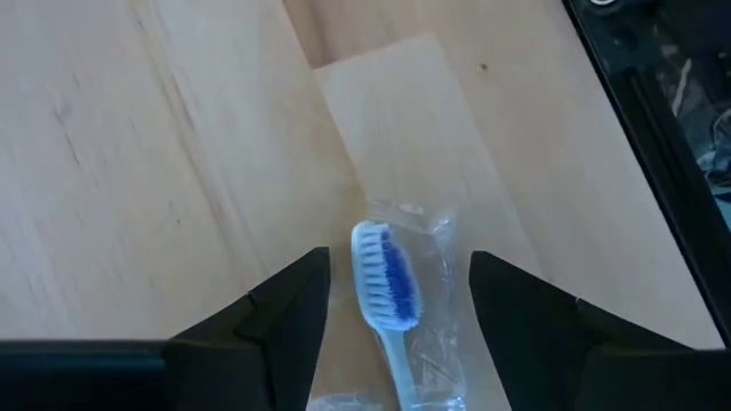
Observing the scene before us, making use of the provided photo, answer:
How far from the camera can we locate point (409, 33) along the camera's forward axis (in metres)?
0.123

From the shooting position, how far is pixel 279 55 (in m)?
0.116

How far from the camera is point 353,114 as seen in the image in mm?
117

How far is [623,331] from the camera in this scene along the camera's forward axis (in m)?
0.062

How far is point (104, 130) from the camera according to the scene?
10.6cm

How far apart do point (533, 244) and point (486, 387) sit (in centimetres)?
4.8

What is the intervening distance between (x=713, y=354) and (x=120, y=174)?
129mm

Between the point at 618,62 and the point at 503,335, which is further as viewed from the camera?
the point at 618,62

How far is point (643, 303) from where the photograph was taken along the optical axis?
12.5 centimetres

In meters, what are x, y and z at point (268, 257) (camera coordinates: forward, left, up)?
(0.109, 0.029, -0.014)

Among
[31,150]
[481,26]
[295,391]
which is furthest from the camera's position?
[481,26]

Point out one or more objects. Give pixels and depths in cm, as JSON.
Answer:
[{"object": "single toothbrush", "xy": [386, 280], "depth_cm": 10.9}]

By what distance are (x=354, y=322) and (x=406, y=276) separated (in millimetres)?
20

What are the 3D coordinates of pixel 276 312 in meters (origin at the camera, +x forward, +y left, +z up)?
(0.068, 0.017, -0.019)

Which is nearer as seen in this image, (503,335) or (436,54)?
(503,335)

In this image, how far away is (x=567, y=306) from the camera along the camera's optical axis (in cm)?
7.0

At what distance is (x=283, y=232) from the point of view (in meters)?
0.110

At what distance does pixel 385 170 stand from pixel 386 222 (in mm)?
16
